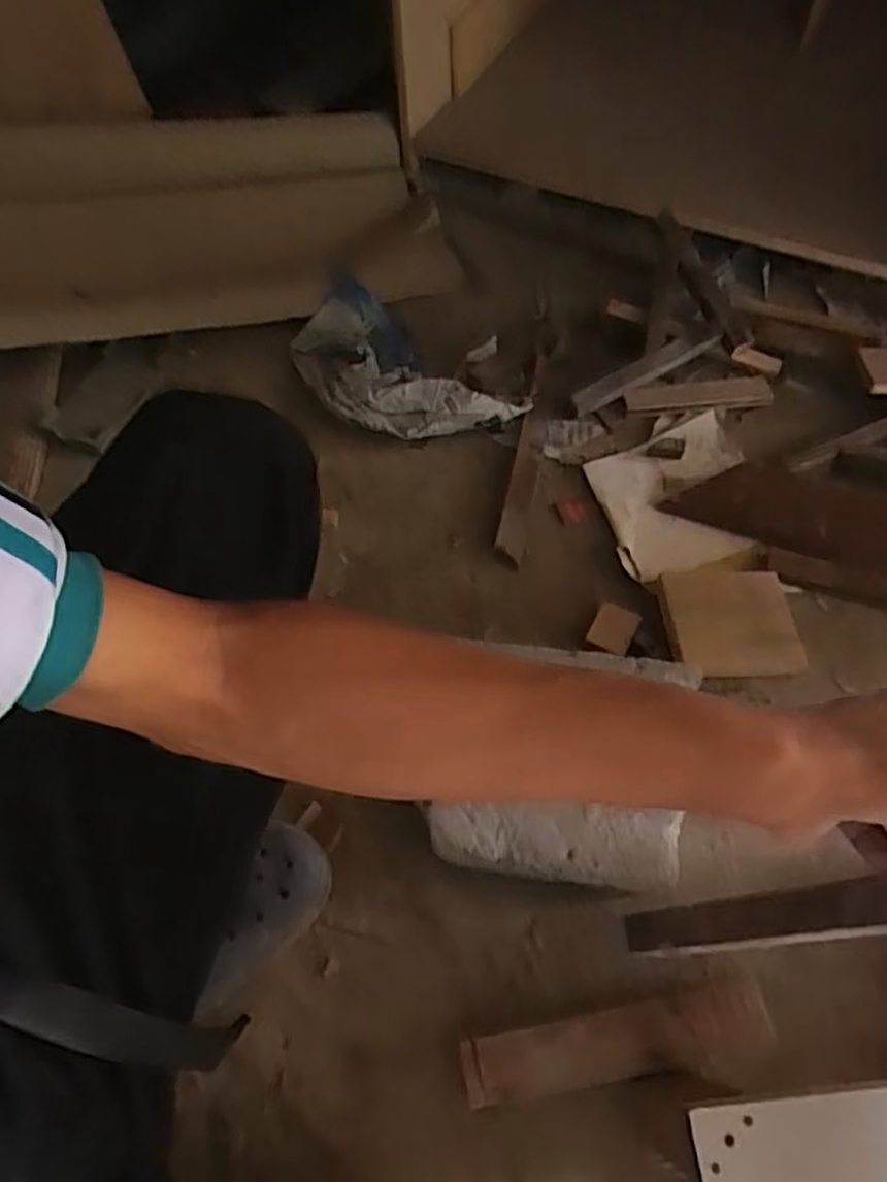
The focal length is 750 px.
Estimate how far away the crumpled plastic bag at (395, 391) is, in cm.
93.9
